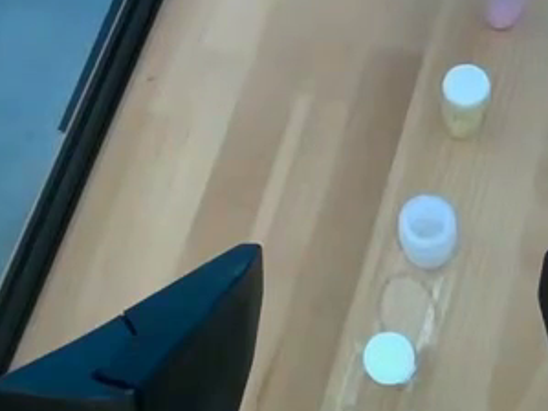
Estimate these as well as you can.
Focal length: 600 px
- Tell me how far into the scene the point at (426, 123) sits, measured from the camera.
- Approximately 39.7 centimeters.
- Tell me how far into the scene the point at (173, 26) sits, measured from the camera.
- Approximately 52.2 centimeters.
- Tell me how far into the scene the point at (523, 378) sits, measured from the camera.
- Approximately 34.3 centimeters.
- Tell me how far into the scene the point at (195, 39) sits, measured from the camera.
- Approximately 51.3 centimeters.
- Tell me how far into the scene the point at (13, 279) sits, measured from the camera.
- Approximately 47.6 centimeters.
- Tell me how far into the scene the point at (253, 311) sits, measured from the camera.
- Approximately 9.9 centimeters.
